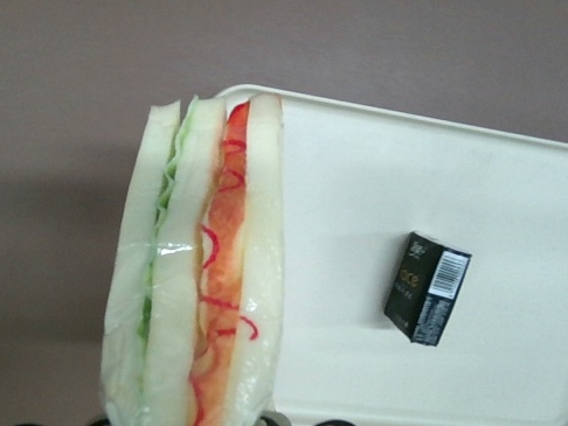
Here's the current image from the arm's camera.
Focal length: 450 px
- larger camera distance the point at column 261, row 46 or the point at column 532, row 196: the point at column 532, row 196
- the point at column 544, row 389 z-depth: 42.1cm
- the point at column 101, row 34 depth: 31.4cm
